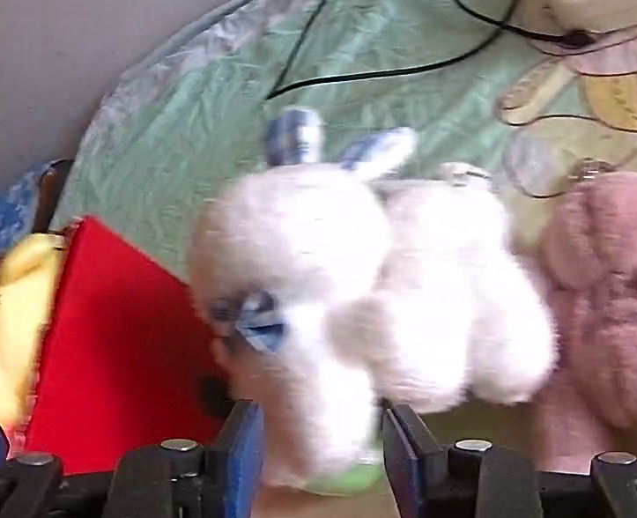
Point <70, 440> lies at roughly 0.289 metres from the camera.
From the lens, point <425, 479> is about 0.101 metres away.
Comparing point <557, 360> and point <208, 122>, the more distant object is point <208, 122>.
